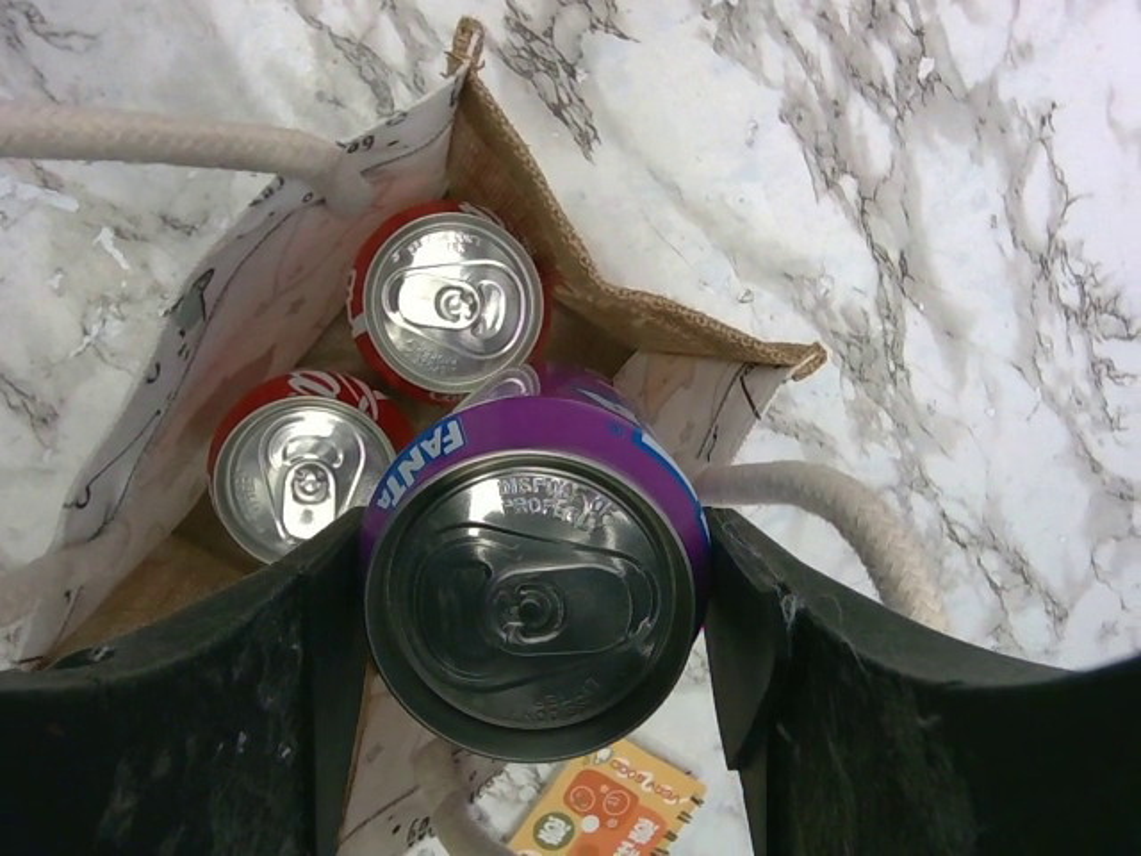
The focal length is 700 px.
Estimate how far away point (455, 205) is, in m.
0.210
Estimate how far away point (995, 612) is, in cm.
42.5
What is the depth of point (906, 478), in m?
0.395
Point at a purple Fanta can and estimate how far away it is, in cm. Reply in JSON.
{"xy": [537, 535], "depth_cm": 11.3}
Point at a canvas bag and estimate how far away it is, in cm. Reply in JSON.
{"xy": [259, 311], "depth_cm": 21.4}
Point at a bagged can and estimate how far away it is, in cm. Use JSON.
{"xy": [303, 450], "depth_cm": 20.8}
